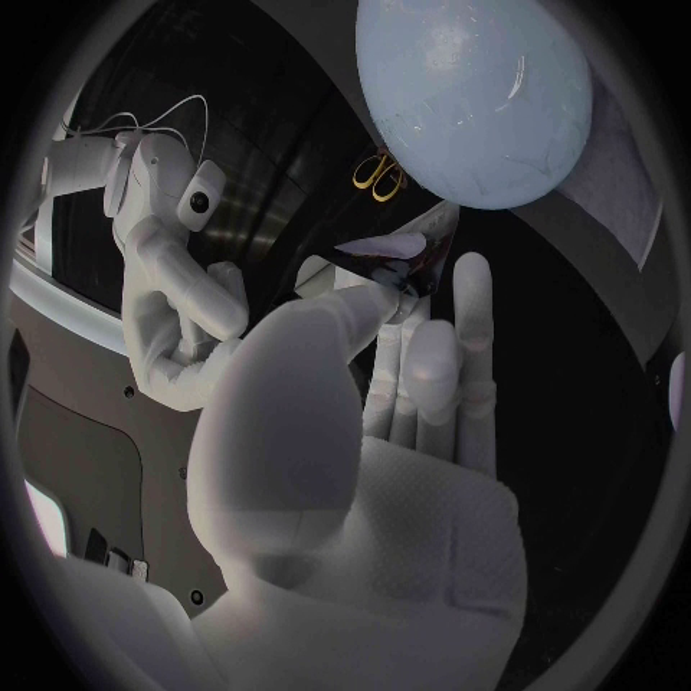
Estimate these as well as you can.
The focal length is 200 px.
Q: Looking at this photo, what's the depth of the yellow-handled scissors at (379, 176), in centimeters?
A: 32.2 centimeters.
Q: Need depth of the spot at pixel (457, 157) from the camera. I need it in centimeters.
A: 8.0 centimeters.
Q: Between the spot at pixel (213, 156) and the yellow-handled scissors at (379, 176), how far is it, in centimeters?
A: 98.2 centimeters.
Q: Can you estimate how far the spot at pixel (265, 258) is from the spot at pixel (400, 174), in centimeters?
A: 106.4 centimeters.
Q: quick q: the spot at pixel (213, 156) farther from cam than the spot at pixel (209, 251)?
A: Nope.
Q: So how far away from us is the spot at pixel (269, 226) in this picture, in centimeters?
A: 106.5 centimeters.
